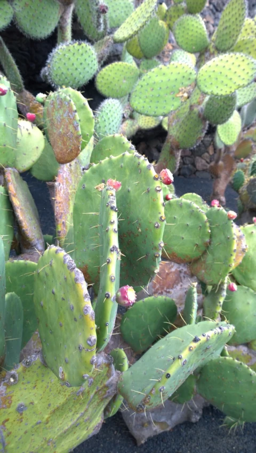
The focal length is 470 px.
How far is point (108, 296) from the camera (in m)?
0.843
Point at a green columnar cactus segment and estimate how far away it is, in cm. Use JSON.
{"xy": [108, 267], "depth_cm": 84.4}
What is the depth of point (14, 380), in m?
0.951
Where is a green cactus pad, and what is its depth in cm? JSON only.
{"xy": [64, 317], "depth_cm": 84.6}
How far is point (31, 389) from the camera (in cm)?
96.1
